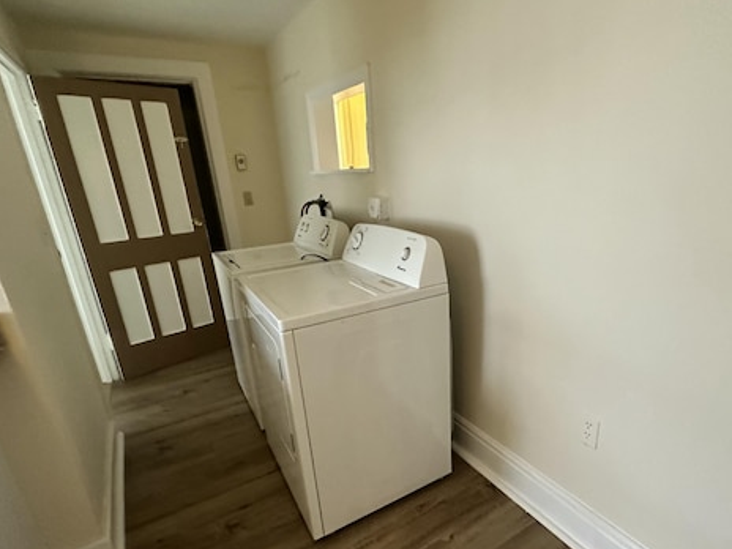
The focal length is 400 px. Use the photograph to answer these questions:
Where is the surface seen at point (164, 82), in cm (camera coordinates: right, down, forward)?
(-142, -136, 322)

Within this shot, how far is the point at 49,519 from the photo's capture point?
4.50 ft

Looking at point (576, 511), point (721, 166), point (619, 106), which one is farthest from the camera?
point (576, 511)

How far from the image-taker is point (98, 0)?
7.83ft

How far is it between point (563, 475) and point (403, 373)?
2.27 ft

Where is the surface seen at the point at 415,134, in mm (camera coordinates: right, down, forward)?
(233, -603, 1826)

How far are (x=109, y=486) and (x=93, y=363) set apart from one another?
77 cm

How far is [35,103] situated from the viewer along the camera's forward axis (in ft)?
8.62

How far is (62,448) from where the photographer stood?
1345mm

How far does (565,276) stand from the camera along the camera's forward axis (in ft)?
4.03

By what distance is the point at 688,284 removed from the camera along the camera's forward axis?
0.91 m

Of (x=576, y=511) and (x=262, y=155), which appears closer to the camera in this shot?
(x=576, y=511)

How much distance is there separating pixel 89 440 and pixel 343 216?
168 cm

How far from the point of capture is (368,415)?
1437 millimetres

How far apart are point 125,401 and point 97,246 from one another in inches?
39.8

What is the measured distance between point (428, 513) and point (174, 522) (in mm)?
1027

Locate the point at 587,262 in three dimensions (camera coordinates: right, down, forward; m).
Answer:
(0.67, -0.03, 1.15)

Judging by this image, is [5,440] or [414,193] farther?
[414,193]

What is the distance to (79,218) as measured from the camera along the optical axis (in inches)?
108

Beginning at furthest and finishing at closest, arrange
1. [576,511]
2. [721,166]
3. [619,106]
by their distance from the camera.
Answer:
1. [576,511]
2. [619,106]
3. [721,166]

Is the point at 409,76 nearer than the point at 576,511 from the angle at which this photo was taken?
No

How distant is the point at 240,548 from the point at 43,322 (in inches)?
42.3

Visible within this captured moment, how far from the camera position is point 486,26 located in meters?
1.38
